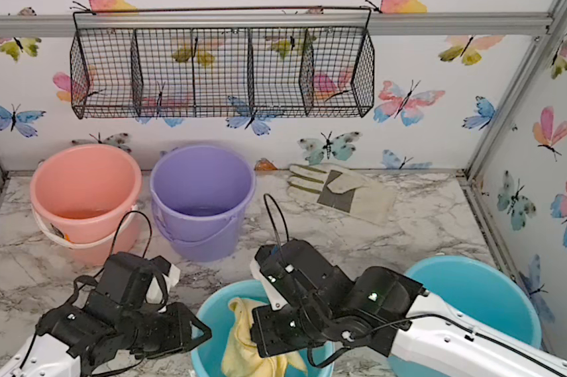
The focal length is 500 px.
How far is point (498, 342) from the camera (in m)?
0.467
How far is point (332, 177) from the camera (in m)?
1.205
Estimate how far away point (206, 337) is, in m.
0.762
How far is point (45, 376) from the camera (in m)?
0.517
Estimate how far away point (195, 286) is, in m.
1.034
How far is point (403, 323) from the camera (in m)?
0.490
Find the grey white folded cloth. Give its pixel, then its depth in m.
(344, 187), 1.197 m
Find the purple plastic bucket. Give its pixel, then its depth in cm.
(201, 213), 91.6 cm
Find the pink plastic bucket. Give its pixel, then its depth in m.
(89, 195), 0.958 m
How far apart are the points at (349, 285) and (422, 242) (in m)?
0.617
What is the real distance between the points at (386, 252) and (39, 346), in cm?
78.5
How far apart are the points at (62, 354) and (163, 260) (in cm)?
25.8
